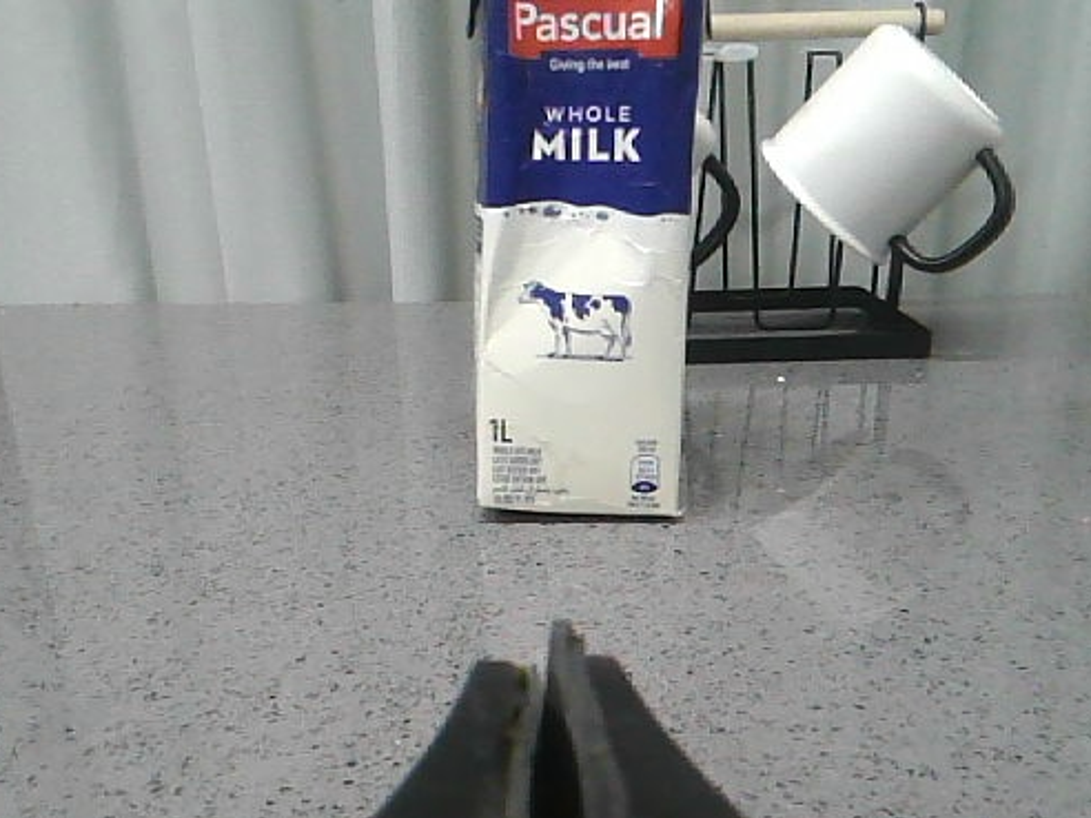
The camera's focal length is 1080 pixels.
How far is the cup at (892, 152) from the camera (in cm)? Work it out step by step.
Actual size ≈ 11.5 cm
Endpoints: (823, 85), (988, 246)
Size in the image = √((988 − 823)² + (246 − 85)²) = 231 px
Distance = focal length × actual size ÷ size in the image = 1080 × 11.5 ÷ 231 = 53.8 cm
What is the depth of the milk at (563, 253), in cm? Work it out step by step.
Actual size ≈ 7.0 cm
Endpoints: (479, 250), (687, 259)
Size in the image = √((687 − 479)² + (259 − 250)²) = 208 px
Distance = focal length × actual size ÷ size in the image = 1080 × 7.0 ÷ 208 = 36.3 cm
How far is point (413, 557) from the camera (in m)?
0.379
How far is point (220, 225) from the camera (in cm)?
76.8
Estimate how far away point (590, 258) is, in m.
0.364
